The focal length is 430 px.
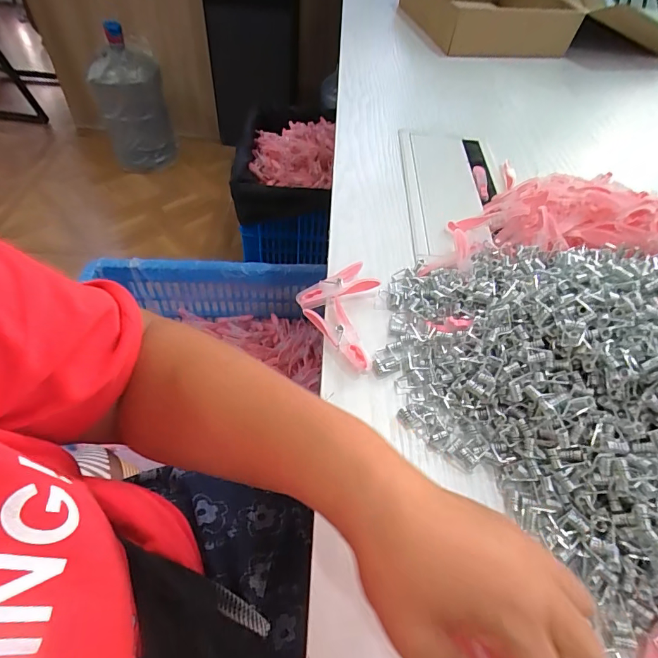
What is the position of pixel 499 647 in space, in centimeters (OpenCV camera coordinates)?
(6.9, 12.9, 17.4)

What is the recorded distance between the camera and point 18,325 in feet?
0.666

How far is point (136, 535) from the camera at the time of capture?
351 mm

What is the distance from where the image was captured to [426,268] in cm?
43.9

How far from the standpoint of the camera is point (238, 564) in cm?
39.9

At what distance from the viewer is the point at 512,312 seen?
35.7 centimetres

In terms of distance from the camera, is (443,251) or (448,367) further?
(443,251)

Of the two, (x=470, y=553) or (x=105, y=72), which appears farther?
(x=105, y=72)

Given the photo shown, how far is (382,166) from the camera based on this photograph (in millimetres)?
559

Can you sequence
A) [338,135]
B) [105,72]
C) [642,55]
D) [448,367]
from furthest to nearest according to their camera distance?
[105,72]
[642,55]
[338,135]
[448,367]

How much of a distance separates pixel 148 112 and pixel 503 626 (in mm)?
1908

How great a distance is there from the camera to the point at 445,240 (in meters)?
0.475

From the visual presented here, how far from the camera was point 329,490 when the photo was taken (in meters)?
0.220

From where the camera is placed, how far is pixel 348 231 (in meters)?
0.483

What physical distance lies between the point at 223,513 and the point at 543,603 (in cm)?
31.9

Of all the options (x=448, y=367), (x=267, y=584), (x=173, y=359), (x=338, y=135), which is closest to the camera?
(x=173, y=359)

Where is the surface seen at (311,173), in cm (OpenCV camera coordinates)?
(-4.7, -41.8, 115.7)

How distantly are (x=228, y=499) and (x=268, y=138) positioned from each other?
109.3 cm

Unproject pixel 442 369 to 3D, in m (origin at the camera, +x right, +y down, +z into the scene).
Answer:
(0.095, 0.034, 0.359)

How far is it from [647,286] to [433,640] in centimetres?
29.8

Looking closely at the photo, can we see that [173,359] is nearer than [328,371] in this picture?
Yes

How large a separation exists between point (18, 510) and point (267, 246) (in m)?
1.106

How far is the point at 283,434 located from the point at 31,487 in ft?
0.379
